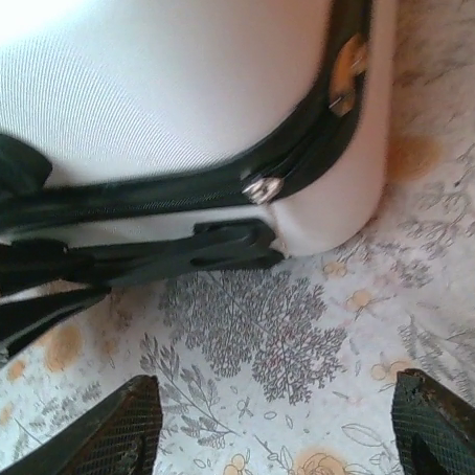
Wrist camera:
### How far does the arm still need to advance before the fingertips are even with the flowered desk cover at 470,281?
About 113 mm, forward only.

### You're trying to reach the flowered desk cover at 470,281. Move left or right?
right

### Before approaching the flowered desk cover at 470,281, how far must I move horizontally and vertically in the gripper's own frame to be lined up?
Go 104 mm right and 37 mm down.

